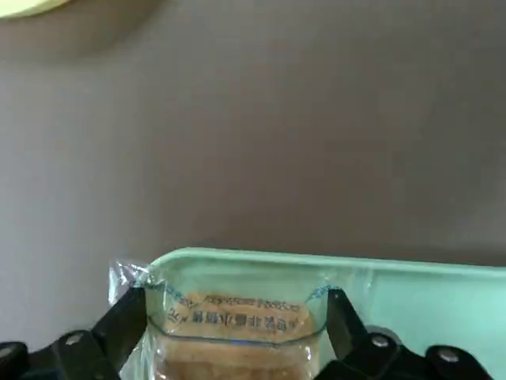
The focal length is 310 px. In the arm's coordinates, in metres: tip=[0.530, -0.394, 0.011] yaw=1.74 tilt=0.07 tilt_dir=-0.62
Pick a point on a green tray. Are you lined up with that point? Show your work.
Green tray: at (432, 304)
Going straight down, the gripper lands at: (238, 293)
Gap right in the image ≈ 0.102 m
Gap up in the image ≈ -0.009 m
Image right, in the arm's axes = (cos(yaw), sin(yaw)) = (cos(1.74), sin(1.74)) = (-0.168, 0.986)
Image up, in the arm's axes = (-sin(yaw), cos(yaw)) = (-0.986, -0.168)
Move = gap right × image right + gap up × image up = 0.102 × (-0.168, 0.986) + (-0.009) × (-0.986, -0.168) = (-0.008, 0.102) m
Goal = tip + move = (0.530, -0.394) + (-0.008, 0.102) = (0.522, -0.292) m
Distance to move = √((-0.008)² + 0.102²) = 0.102 m
Lined up (within 0.02 m)? 0.102 ≥ 0.02, so no
